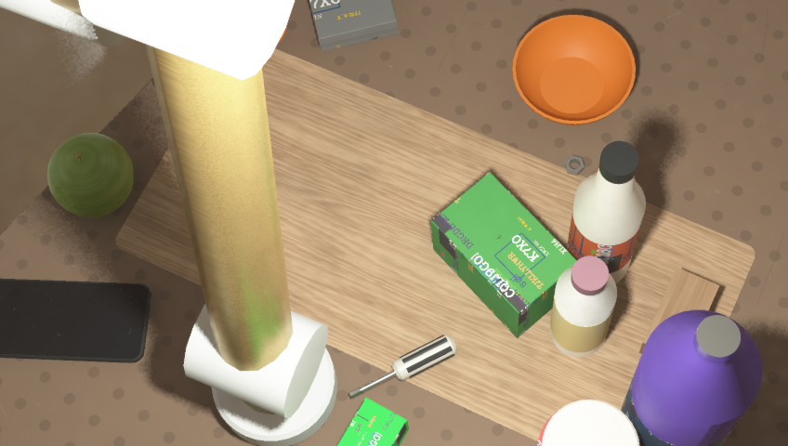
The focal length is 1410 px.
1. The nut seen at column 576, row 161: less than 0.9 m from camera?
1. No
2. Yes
1
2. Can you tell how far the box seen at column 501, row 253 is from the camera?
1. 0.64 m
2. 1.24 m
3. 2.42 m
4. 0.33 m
2
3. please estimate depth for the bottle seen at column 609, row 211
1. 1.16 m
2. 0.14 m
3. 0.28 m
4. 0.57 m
1
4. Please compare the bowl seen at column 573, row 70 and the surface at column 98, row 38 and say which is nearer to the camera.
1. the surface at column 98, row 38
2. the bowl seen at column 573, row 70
1
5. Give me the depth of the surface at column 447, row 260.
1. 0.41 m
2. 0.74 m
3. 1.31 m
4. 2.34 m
3
